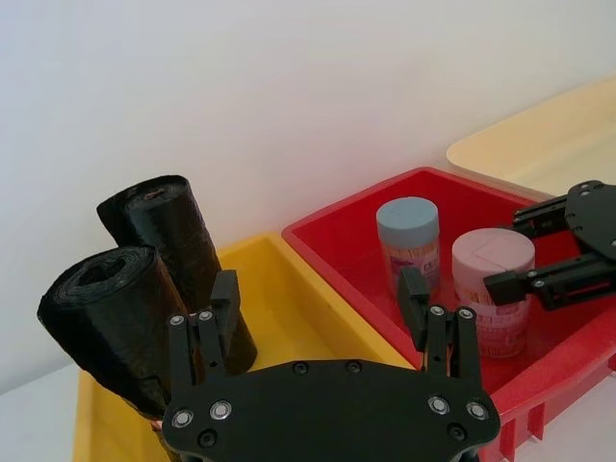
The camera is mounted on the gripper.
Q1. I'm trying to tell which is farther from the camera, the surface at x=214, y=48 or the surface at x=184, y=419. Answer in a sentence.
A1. Of the surface at x=214, y=48 and the surface at x=184, y=419, the camera is farther from the surface at x=214, y=48.

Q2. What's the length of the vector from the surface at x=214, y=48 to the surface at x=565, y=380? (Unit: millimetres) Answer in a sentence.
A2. Taking depth into account, the surface at x=214, y=48 and the surface at x=565, y=380 are 345 mm apart.

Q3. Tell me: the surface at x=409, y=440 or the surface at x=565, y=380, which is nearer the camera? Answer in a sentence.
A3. Checking the surface at x=409, y=440 against the surface at x=565, y=380, the one with less depth is the surface at x=409, y=440.

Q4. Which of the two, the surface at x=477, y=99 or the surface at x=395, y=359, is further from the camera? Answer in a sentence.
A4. In terms of distance to the camera, between the surface at x=477, y=99 and the surface at x=395, y=359 the larger belongs to the surface at x=477, y=99.

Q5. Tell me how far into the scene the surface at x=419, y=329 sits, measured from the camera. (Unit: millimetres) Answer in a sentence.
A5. From where the picture was taken, the surface at x=419, y=329 is about 143 mm away.

